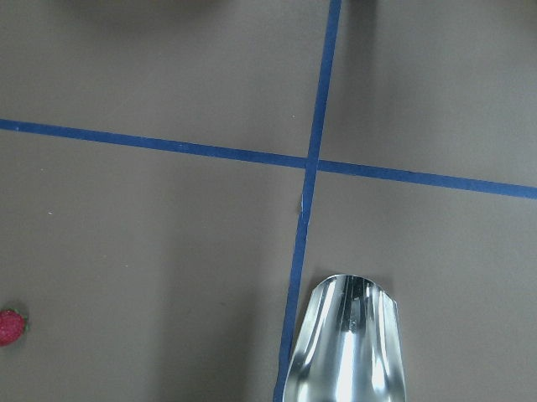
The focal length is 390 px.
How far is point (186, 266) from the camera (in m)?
0.359
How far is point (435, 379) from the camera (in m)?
0.338
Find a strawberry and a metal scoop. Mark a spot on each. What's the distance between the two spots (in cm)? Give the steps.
Strawberry: pixel (12, 322), depth ≈ 35.4 cm
Metal scoop: pixel (346, 360), depth ≈ 32.1 cm
Gap in the image plane ≈ 30.0 cm
Depth gap = 35.4 - 32.1 = 3.3 cm
Distance = √(gap in the image plane² + depth gap²) = √(30.0² + 3.3²) = 30.2 cm
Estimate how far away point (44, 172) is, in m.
0.373
